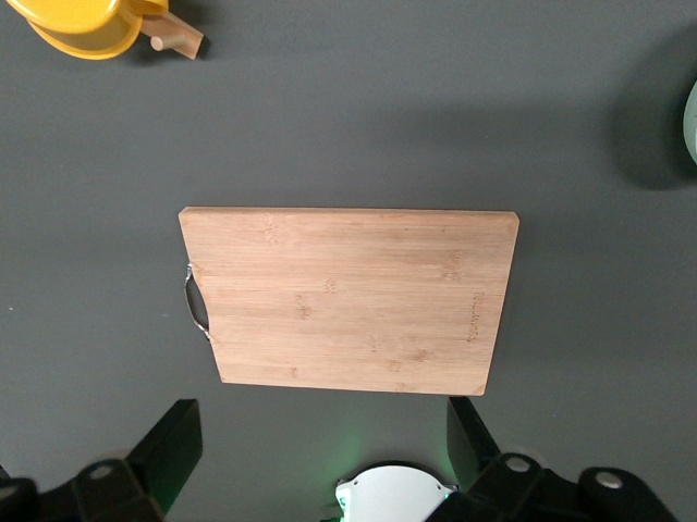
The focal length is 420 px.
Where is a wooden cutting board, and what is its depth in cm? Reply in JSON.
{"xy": [325, 298], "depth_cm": 45.5}
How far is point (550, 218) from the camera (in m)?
0.402
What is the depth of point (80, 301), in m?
0.506
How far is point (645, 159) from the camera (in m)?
0.367
